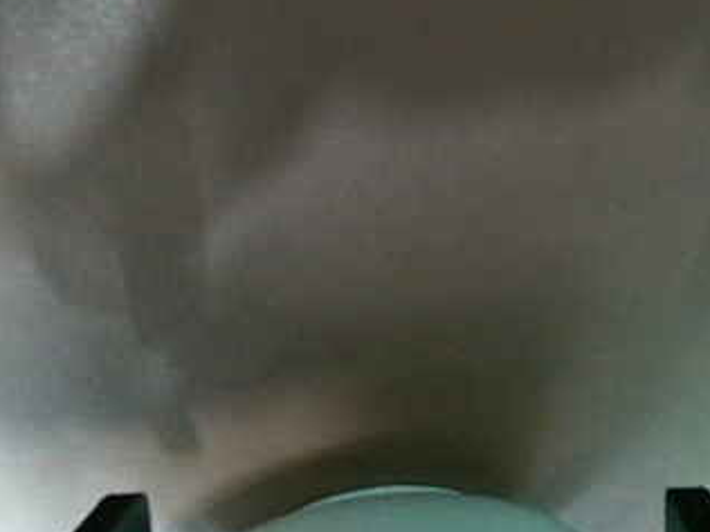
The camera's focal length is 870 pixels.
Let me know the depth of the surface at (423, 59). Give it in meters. Approximately 0.112 meters.
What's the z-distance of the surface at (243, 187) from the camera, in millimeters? Close to 130 millimeters.
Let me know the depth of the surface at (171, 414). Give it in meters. I'd say 0.178 meters.
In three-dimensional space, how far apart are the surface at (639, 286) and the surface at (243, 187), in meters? Close to 0.073 meters.
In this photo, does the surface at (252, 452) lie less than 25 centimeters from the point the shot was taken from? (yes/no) Yes
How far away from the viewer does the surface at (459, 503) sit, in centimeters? About 18.5 centimeters from the camera.
